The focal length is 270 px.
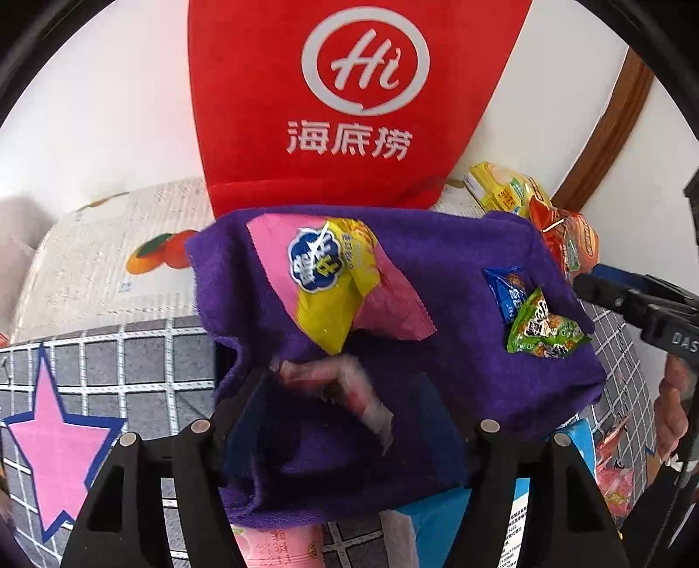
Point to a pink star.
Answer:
[56, 454]

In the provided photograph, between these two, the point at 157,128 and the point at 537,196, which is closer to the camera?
the point at 157,128

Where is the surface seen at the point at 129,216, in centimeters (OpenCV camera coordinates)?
(-23.7, -9.5, 21.5)

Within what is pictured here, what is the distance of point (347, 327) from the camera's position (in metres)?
0.153

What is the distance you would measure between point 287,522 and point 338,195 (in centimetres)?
23.6

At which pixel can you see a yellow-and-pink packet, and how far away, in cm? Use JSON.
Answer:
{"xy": [337, 279], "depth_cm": 15.1}

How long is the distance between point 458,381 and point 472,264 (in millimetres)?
121

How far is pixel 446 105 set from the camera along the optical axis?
0.500 feet

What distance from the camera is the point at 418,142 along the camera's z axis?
0.184 m

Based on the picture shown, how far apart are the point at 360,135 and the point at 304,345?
15.9cm

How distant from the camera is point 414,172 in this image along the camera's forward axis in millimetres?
212

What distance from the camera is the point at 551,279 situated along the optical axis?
230 millimetres

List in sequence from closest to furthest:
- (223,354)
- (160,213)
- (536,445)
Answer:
(536,445), (223,354), (160,213)

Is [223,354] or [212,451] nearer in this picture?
[212,451]

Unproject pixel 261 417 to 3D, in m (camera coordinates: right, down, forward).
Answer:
(-0.032, 0.044, 0.093)

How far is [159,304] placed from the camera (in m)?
0.173

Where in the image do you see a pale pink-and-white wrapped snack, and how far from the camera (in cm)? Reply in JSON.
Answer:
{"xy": [345, 389], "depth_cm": 15.1}

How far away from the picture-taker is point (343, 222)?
162mm

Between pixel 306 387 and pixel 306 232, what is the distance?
93mm

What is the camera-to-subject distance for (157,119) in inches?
7.16
